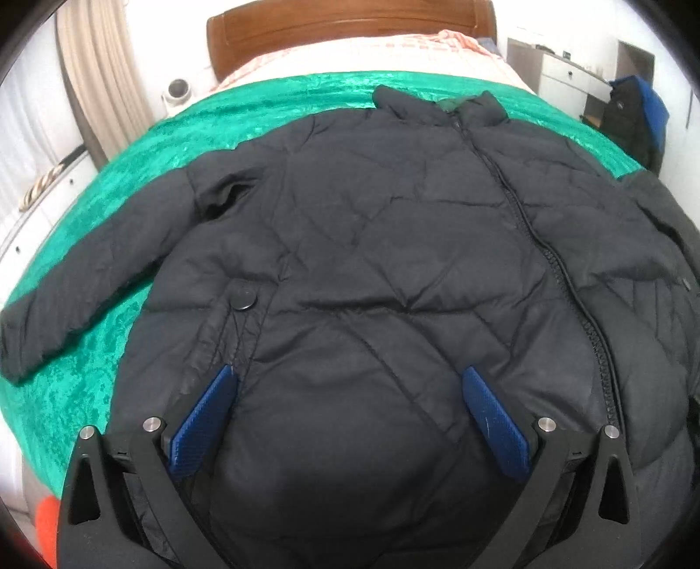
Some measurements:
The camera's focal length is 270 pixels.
[INFO] camera-to-point at column 386, row 418 distance: 8.5 cm
[INFO] nearer to lens (the point at column 146, row 223 / the point at column 321, row 277): the point at column 321, row 277
[INFO] lens-to-point at column 364, row 322 distance: 11.0 cm
